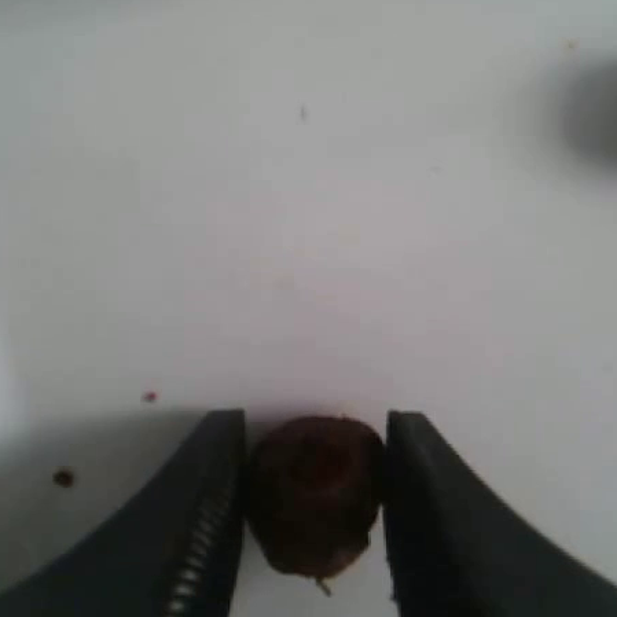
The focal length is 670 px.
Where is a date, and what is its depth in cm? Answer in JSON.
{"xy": [315, 499], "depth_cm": 10.5}
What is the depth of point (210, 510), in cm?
8.8
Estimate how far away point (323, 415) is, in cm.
12.6
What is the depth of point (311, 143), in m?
0.119
